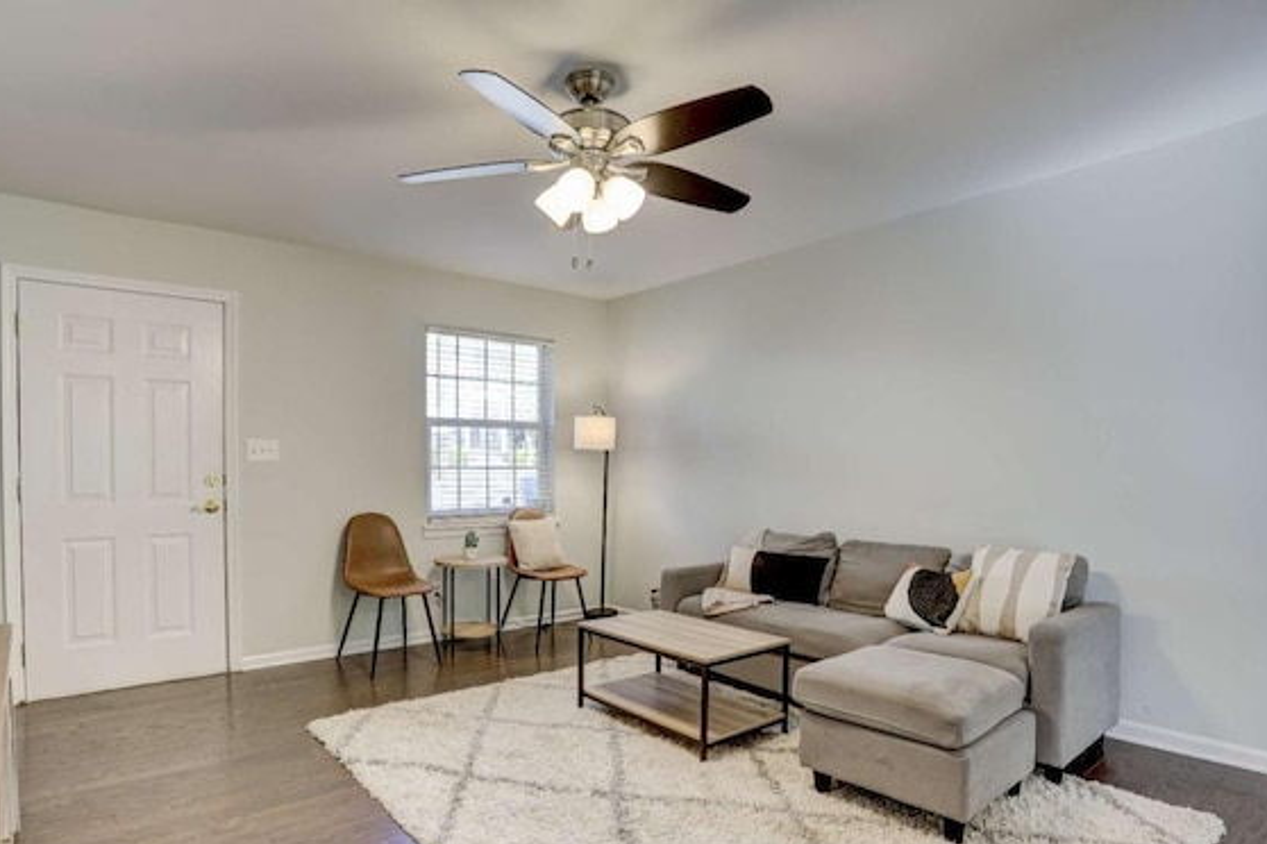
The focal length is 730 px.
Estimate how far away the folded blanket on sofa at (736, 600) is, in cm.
375.2
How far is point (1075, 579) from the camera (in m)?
2.981
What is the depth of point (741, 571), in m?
4.035
